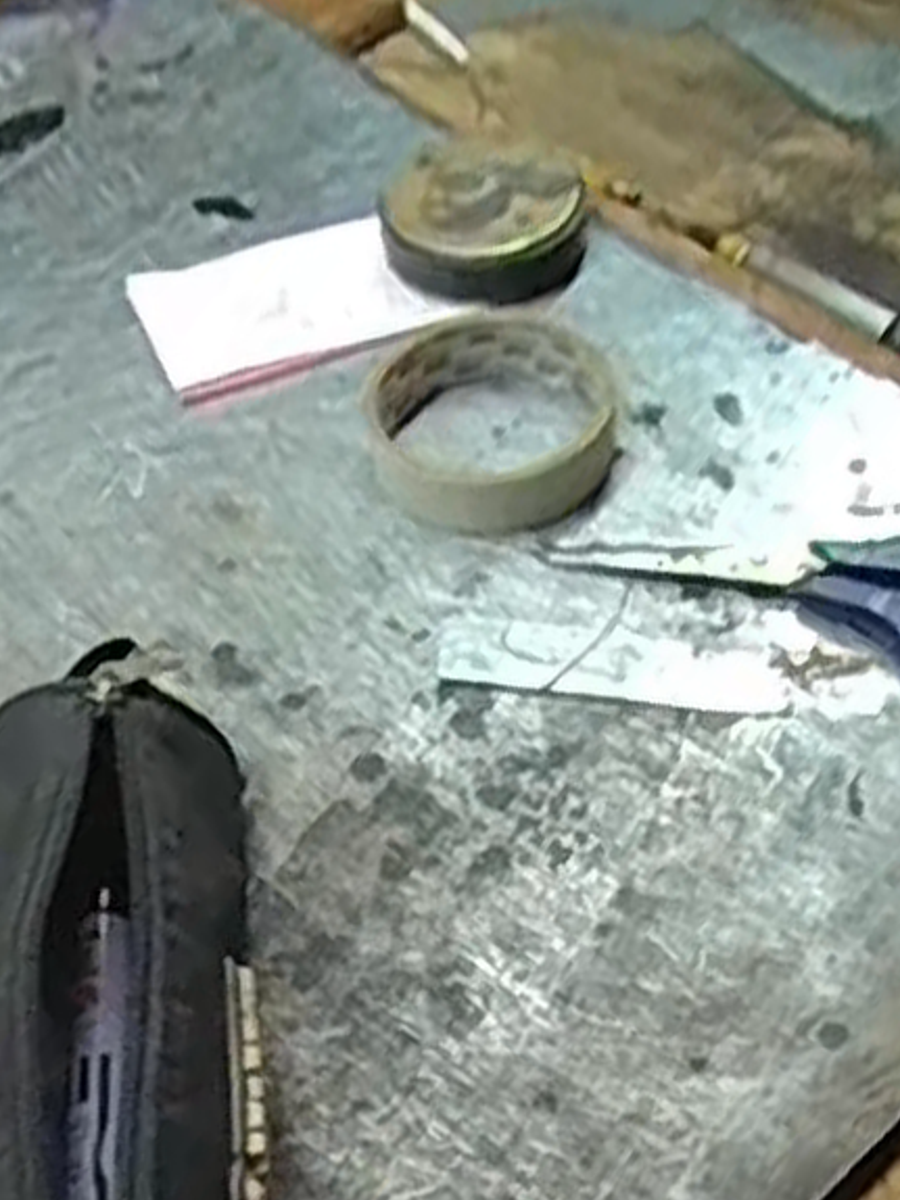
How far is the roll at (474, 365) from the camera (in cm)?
53.7
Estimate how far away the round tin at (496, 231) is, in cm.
59.8
